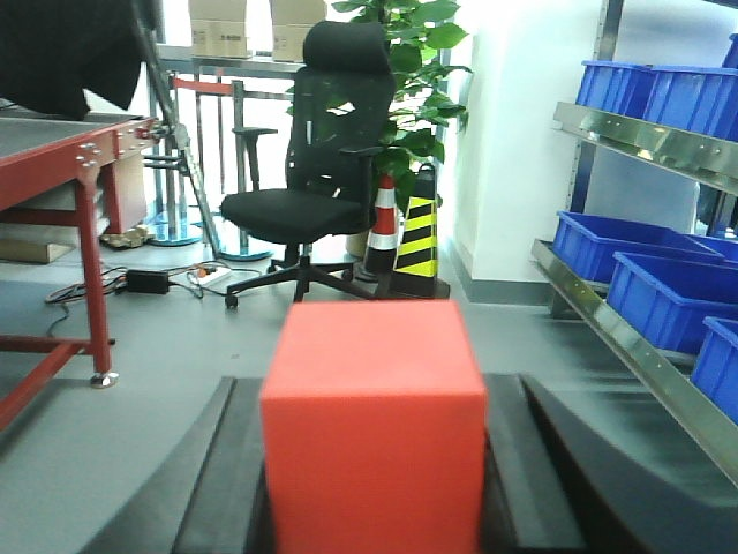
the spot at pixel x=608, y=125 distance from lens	5.6 feet
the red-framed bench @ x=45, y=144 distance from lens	4.8 feet
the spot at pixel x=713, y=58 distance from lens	6.9 feet
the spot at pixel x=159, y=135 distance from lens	6.9 feet
